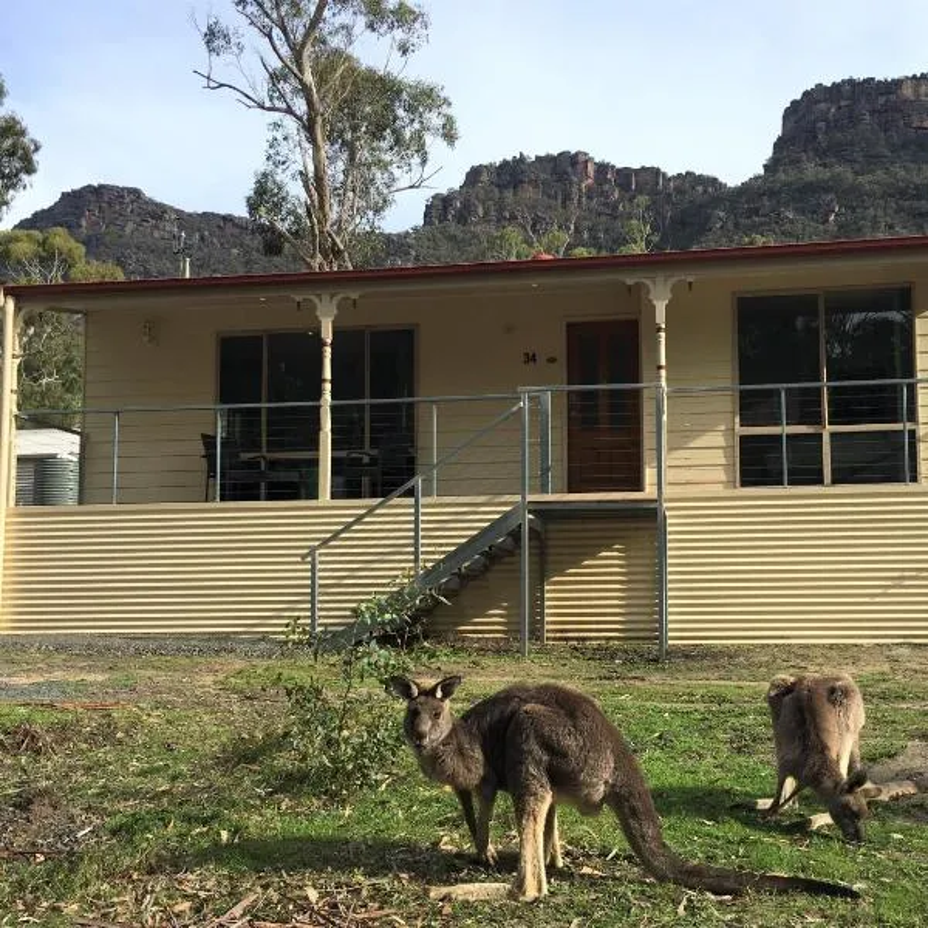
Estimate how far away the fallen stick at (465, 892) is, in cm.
453.5
